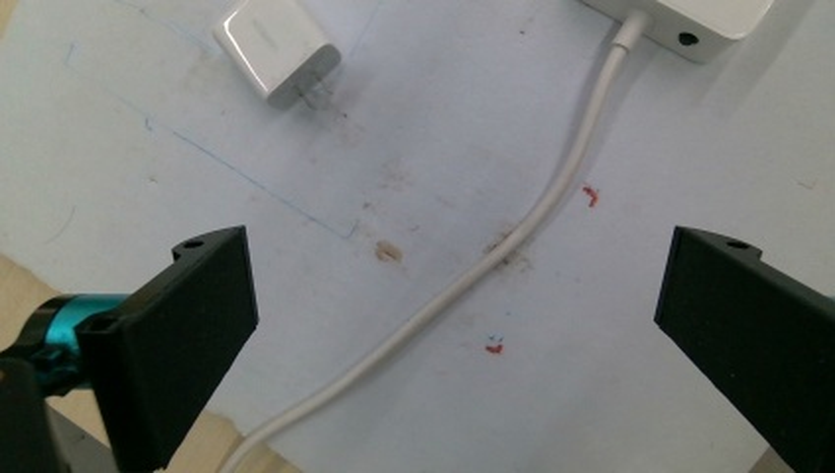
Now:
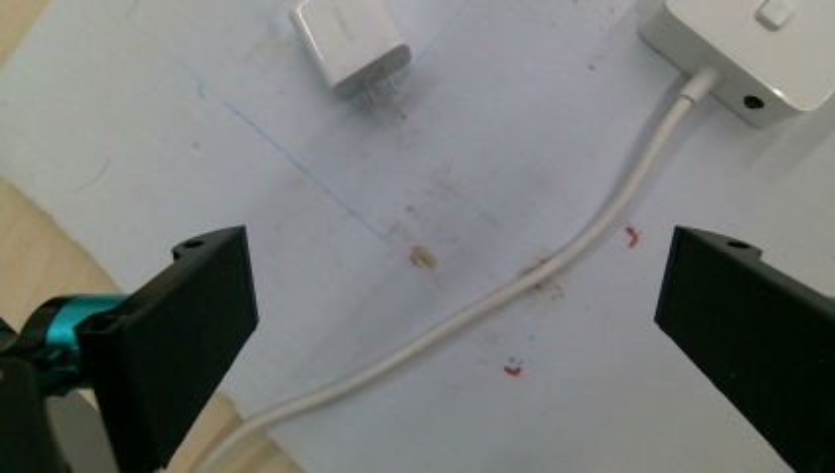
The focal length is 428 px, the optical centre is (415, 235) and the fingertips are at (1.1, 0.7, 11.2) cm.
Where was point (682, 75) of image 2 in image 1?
[614, 24]
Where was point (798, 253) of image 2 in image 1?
[761, 182]
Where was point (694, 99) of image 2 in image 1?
[627, 46]
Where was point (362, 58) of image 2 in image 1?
[289, 64]
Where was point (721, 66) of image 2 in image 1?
[648, 7]
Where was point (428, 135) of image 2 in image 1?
[372, 129]
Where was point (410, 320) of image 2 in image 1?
[386, 314]
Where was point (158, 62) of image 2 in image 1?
[102, 103]
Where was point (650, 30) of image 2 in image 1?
out of view
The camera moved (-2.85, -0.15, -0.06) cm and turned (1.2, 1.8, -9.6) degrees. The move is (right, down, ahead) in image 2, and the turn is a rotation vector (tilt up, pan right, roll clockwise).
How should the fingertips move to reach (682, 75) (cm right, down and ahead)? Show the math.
Match in image 1: (614, 24)
Lens distortion: small
Corrected for the turn = (614, 24) rotated by (-1.2, -1.8, 9.6) degrees = (627, 72)
Parallax in x = 627 - 682 = -55 px
Pixels from centre = 627 - 415 = 212 px
Depth = (focal length · move right - pixels from centre · move ahead) / parallax = (428 · (-2.85) - 212 · (-0.06)) / (-55) = (-1219.8 - (-12.72)) / (-55) = -1207.08 / (-55) = 21.9 cm
Right of the camera ≈ 13.8 cm
Down from the camera ≈ -8.3 cm
Offset = (right, down, depth) - fingertips = (13.8, -8.3, 21.9) - (1.1, 0.7, 11.2) = (12.7, -9.0, 10.7) cm
If I closed now, would that point be between the fingertips? no
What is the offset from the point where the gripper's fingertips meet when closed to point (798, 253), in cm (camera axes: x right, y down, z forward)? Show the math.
Match in image 1: (761, 182)
Lens distortion: small
Corrected for the turn = (761, 182) rotated by (-1.2, -1.8, 9.6) degrees = (742, 248)
Parallax in x = 742 - 798 = -56 px
Pixels from centre = 742 - 415 = 327 px
Depth = (focal length · move right - pixels from centre · move ahead) / parallax = (428 · (-2.85) - 327 · (-0.06)) / (-56) = (-1219.8 - (-19.62)) / (-56) = -1200.18 / (-56) = 21.4 cm
Right of the camera ≈ 19.4 cm
Down from the camera ≈ 0.9 cm
Offset = (right, down, depth) - fingertips = (19.4, 0.9, 21.4) - (1.1, 0.7, 11.2) = (18.3, 0.2, 10.2) cm
If I closed now, would that point be between the fingertips? no
